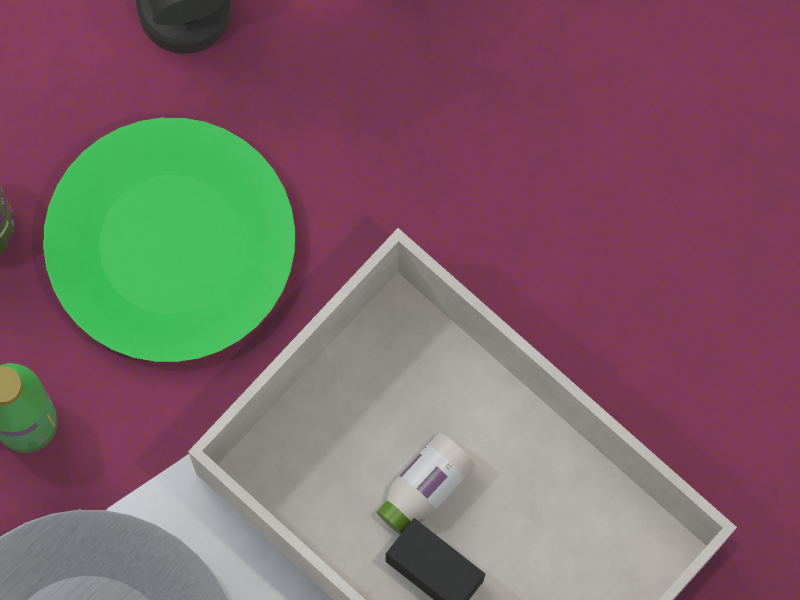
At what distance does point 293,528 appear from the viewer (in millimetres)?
2616

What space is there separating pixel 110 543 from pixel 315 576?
0.609ft

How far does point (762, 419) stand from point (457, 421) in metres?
0.268

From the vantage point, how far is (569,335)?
104.74 inches

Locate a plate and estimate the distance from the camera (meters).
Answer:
[169,239], 2.672 meters

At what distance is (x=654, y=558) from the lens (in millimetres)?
2613

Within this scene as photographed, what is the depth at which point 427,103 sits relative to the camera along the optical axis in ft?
8.877

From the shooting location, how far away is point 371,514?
8.595ft

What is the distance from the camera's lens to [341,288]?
2.543 metres

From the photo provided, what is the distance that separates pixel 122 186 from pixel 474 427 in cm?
38.0

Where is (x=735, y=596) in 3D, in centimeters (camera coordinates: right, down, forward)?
(29.1, 25.7, 261.1)

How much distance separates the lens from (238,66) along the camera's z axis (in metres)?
2.712

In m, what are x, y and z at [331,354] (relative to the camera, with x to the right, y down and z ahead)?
(-0.060, 0.048, 2.650)

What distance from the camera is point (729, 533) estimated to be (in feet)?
8.204

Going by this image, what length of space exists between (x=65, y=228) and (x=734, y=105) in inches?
23.93
